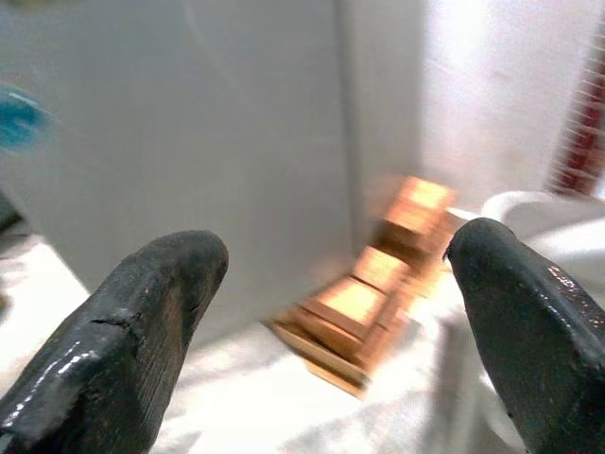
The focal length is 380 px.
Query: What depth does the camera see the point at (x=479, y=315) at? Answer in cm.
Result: 8.8 cm
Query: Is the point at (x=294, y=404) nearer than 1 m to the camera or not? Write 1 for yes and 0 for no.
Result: 1
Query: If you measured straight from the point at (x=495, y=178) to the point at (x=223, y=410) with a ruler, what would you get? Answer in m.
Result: 0.828 m
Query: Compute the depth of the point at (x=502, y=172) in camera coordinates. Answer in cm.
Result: 89.4 cm
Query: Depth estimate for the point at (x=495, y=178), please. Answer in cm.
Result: 91.2 cm
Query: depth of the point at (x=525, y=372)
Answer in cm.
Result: 7.2 cm
